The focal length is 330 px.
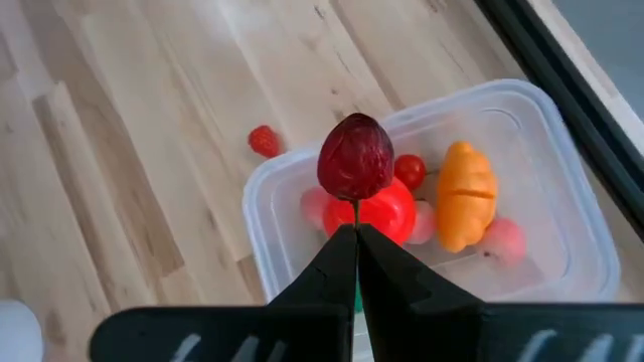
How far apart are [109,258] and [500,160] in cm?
35.4

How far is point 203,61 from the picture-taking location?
303mm

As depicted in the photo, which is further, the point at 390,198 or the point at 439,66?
the point at 439,66

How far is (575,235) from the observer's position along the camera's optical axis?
0.167 meters

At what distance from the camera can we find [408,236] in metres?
0.204

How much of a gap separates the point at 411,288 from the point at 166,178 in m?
0.290

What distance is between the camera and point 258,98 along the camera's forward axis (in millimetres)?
289

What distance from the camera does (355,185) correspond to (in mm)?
102

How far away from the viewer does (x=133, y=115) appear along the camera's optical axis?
0.313 metres

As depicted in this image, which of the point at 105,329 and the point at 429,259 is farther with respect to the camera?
the point at 429,259

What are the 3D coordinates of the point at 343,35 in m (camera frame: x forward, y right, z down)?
(0.278, 0.013, -0.125)

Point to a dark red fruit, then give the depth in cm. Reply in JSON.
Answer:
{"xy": [354, 158], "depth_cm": 10.0}

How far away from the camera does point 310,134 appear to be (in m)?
0.277

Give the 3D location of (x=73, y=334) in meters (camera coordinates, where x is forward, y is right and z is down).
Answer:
(0.306, -0.242, 0.145)

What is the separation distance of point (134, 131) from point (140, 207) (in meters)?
0.074

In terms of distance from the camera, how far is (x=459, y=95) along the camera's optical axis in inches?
6.78

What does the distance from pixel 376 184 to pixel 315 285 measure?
0.046 m

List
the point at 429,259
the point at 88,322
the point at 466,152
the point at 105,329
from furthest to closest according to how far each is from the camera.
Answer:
the point at 88,322 > the point at 429,259 > the point at 466,152 > the point at 105,329
